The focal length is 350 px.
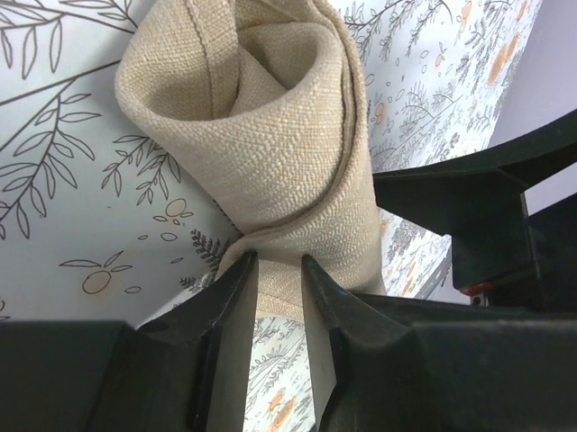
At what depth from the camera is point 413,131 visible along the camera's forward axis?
0.861 feet

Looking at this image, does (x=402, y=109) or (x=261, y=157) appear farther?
(x=402, y=109)

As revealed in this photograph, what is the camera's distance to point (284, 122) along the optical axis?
0.301 feet

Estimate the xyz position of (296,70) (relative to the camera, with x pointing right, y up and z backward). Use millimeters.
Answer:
(5, 46, -109)

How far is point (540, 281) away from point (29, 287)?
200mm

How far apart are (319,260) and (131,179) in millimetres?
78

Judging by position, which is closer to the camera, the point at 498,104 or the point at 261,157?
the point at 261,157

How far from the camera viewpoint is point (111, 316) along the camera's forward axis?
4.68 inches

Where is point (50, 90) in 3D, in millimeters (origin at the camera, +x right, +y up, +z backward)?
(-53, 29, -79)

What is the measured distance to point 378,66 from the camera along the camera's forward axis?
0.607 feet

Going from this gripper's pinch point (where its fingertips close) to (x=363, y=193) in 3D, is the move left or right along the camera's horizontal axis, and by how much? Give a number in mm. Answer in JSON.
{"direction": "right", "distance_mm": 31}

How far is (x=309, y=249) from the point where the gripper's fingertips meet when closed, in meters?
0.017

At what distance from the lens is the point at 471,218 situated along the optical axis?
0.684 feet

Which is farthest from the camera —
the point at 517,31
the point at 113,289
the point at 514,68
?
the point at 514,68

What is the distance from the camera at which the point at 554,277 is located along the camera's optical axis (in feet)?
0.517

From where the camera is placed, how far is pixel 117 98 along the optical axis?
8.7 cm

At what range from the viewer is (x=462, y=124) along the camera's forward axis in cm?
35.7

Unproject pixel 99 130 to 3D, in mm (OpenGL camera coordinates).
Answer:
(-47, 23, -91)

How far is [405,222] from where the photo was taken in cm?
34.7

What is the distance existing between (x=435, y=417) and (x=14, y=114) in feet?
0.309

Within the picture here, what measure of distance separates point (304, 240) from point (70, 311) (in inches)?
3.14

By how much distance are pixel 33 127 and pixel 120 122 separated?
2.0 cm

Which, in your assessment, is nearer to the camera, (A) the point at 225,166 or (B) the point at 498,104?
(A) the point at 225,166

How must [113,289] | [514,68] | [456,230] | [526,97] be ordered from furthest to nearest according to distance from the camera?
1. [526,97]
2. [514,68]
3. [456,230]
4. [113,289]

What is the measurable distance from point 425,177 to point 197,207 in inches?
4.92

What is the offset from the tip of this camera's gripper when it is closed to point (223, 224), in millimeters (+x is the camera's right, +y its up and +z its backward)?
(-22, 16, 6)

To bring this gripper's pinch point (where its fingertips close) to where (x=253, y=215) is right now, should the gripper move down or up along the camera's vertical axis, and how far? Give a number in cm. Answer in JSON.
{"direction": "up", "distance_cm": 1.9}
